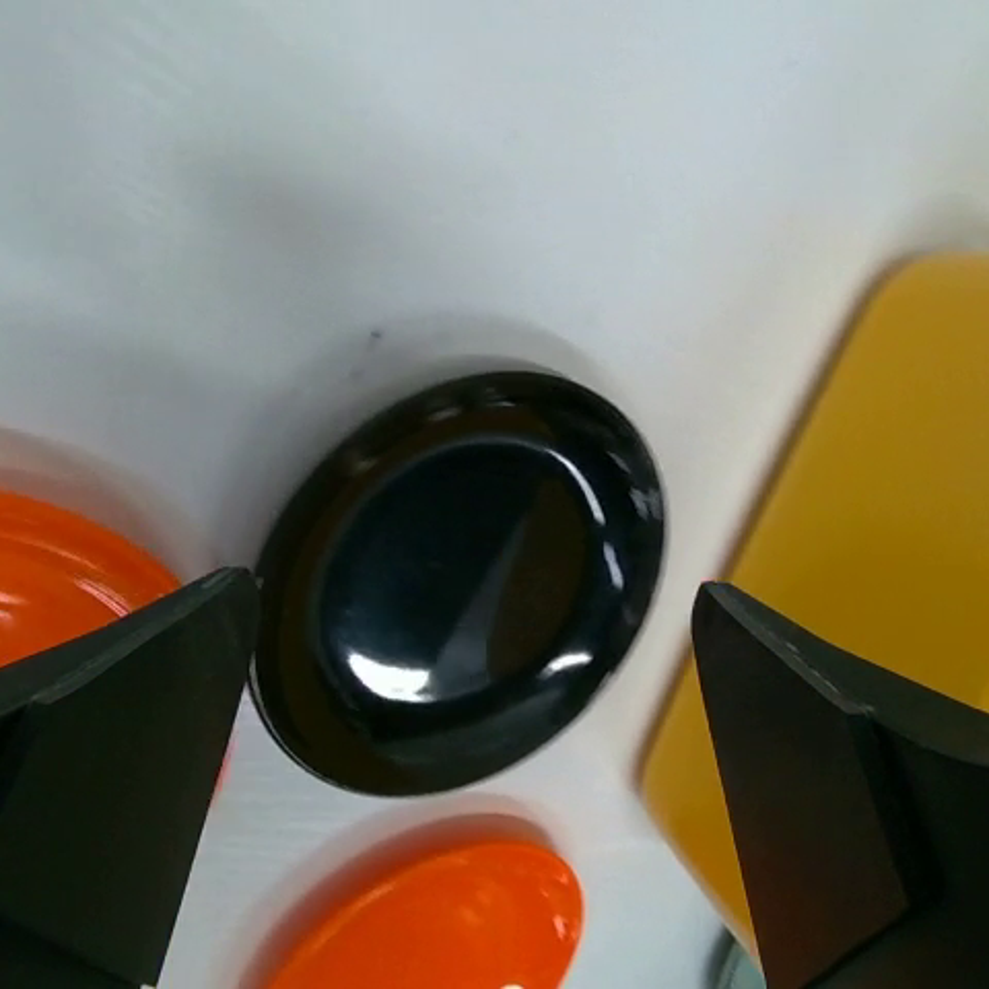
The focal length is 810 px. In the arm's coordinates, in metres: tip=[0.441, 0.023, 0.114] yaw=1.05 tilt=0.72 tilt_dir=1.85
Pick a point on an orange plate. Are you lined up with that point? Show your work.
Orange plate: pixel (472, 915)
Spot straight below the gripper: (320, 464)
Error right in the image ≈ 0.053 m
Error up in the image ≈ -0.214 m
Image right, in the arm's axes = (cos(yaw), sin(yaw)) = (cos(1.05), sin(1.05)) = (0.498, 0.867)
Image up, in the arm's axes = (-sin(yaw), cos(yaw)) = (-0.867, 0.498)
Move = error right * image right + error up * image up = 0.053 * (0.498, 0.867) + (-0.214) * (-0.867, 0.498) = (0.212, -0.061) m
New position = tip + move = (0.441, 0.023) + (0.212, -0.061) = (0.653, -0.038) m
Length of the move = sqrt(0.212^2 + (-0.061)^2) = 0.221 m
Lined up (within 0.02 m)? 0.221 >= 0.02, so no
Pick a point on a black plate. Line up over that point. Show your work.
Black plate: pixel (458, 567)
Spot straight below the gripper: (320, 464)
Error right in the image ≈ 0.045 m
Error up in the image ≈ -0.046 m
Image right, in the arm's axes = (cos(yaw), sin(yaw)) = (cos(1.05), sin(1.05)) = (0.498, 0.867)
Image up, in the arm's axes = (-sin(yaw), cos(yaw)) = (-0.867, 0.498)
Move = error right * image right + error up * image up = 0.045 * (0.498, 0.867) + (-0.046) * (-0.867, 0.498) = (0.062, 0.016) m
New position = tip + move = (0.441, 0.023) + (0.062, 0.016) = (0.503, 0.039) m
Length of the move = sqrt(0.062^2 + 0.016^2) = 0.064 m
Lined up before the move (within 0.02 m)? 0.064 >= 0.02, so no
